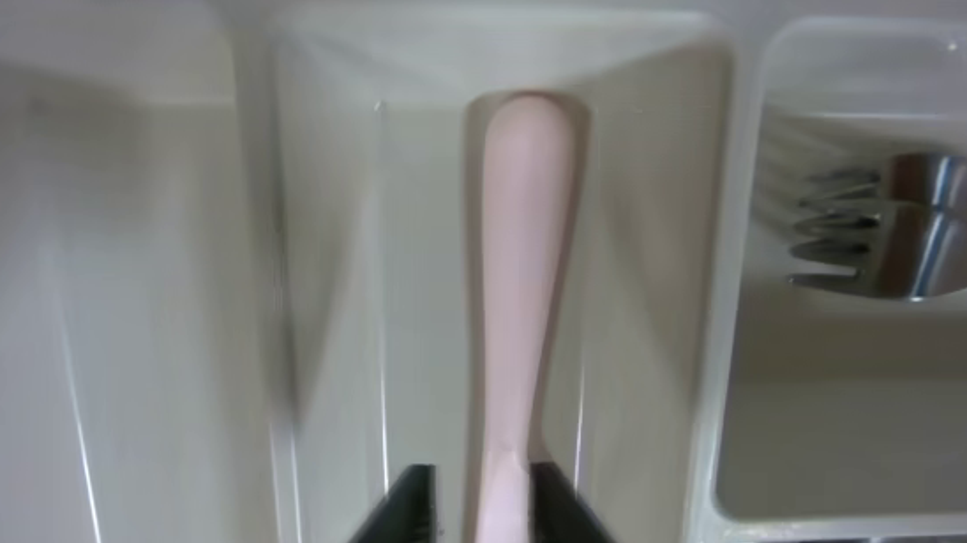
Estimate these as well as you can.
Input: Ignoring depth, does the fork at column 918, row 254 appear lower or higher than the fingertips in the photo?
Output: higher
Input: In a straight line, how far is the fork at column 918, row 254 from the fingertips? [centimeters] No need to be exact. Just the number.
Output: 13
